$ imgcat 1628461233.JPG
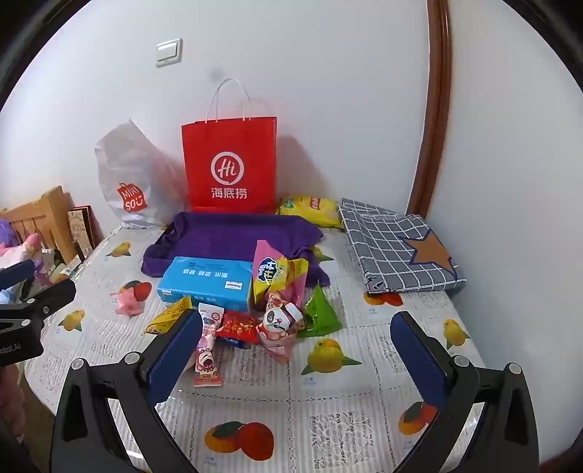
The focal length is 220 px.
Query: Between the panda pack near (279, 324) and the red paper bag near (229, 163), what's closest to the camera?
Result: the panda pack
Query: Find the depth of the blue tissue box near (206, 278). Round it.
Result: around 13 inches
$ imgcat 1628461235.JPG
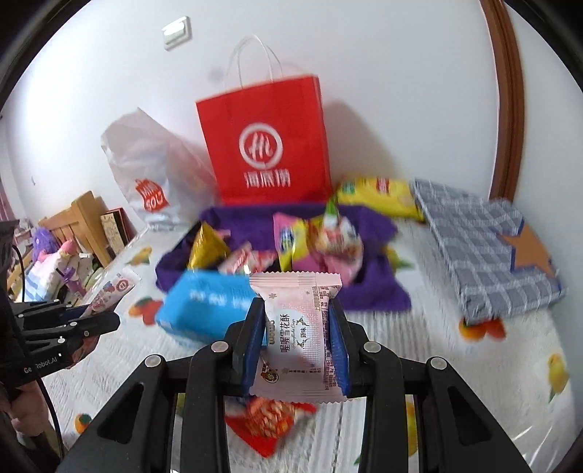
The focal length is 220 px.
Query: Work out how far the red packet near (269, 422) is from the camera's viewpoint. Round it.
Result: around 6 inches
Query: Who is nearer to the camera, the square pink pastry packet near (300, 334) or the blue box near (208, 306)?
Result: the square pink pastry packet
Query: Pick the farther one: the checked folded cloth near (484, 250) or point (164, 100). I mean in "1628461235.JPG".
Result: point (164, 100)
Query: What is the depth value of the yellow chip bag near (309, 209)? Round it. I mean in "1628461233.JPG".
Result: around 23 inches
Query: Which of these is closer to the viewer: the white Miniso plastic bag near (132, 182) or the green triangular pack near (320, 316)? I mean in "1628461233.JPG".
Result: the green triangular pack
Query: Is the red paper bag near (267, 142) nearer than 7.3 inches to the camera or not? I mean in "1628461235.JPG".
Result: no
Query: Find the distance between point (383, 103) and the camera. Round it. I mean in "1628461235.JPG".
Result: around 15 inches
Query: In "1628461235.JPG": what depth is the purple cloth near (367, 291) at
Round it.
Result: around 10 inches
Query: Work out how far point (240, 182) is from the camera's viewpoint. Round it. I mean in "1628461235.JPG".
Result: around 17 inches
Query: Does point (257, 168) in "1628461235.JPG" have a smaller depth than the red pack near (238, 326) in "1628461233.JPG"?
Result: no
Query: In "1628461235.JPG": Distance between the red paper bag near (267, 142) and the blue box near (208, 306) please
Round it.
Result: around 11 inches
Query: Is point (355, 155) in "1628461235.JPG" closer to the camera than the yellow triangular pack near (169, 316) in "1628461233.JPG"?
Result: no
